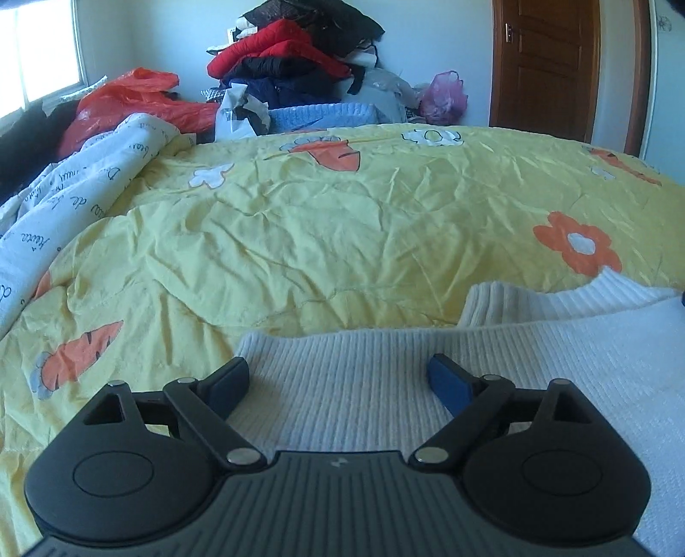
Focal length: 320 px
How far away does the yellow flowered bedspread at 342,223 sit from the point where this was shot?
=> 268 mm
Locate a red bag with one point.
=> 137,99
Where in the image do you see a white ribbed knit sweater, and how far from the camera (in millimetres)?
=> 535,355, 138 mm
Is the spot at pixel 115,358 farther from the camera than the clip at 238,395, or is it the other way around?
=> I don't see a clip.
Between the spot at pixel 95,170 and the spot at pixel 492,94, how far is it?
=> 2301 mm
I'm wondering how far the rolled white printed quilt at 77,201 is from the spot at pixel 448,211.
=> 402 mm
